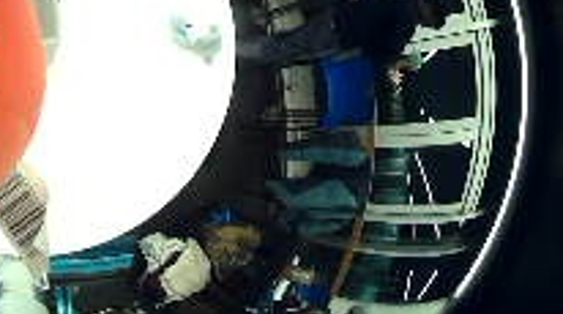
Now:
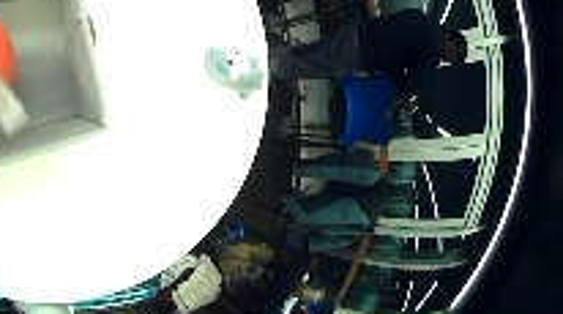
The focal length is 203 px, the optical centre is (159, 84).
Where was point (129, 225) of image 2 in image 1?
[95, 173]
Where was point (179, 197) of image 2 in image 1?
[144, 151]
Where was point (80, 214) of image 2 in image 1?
[47, 157]
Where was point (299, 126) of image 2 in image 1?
[285, 114]
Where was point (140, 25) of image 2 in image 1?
out of view
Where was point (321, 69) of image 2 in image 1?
[299, 50]
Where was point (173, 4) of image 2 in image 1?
out of view
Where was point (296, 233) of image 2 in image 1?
[285, 217]
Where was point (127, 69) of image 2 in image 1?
[93, 29]
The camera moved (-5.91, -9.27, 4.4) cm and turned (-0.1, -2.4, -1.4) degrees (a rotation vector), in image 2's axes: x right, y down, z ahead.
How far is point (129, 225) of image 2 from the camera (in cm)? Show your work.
Same point in image 1: (95, 173)
Lens distortion: too large to triangulate
Depth by eye ≈ 33.4 cm
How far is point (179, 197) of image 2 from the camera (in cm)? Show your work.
Same point in image 1: (144, 151)
Lens distortion: too large to triangulate
Depth by eye ≈ 39.1 cm
